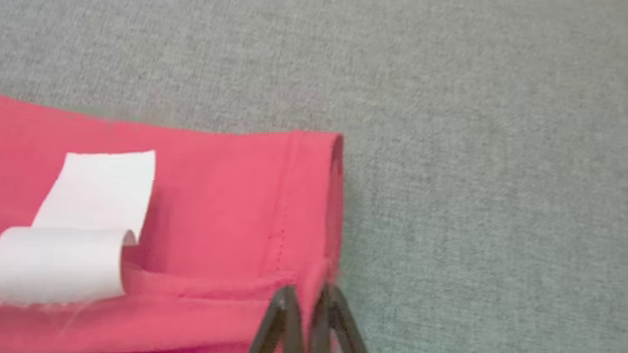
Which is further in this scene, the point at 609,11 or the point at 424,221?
the point at 609,11

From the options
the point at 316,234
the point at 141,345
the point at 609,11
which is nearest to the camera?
the point at 141,345

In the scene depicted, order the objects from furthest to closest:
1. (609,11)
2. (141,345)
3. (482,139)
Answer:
(609,11) > (482,139) > (141,345)

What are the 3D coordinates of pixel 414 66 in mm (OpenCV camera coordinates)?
(40, -43, 207)

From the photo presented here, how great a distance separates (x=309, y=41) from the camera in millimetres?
208

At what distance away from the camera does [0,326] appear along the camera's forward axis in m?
0.112

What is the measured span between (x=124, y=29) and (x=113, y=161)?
7.9cm

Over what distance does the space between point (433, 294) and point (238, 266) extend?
0.066 m

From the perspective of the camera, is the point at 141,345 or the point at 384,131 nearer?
the point at 141,345

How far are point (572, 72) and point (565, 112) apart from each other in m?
0.023

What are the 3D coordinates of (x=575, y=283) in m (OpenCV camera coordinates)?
(0.090, 0.037, 0.167)

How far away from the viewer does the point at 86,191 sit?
137mm

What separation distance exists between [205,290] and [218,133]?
0.065 m

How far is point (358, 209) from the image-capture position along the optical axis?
17.1 cm

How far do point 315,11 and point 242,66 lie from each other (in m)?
0.043

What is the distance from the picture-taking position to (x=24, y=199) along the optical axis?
141 mm

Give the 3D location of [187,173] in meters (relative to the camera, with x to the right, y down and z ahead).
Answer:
(-0.039, -0.001, 0.155)

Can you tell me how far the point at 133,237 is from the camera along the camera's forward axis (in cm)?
12.4

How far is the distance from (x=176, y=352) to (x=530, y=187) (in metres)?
0.138

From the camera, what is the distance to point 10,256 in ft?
0.364

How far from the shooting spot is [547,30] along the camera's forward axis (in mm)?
229

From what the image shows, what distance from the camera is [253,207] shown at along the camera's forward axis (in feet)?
0.478

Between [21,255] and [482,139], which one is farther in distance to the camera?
[482,139]
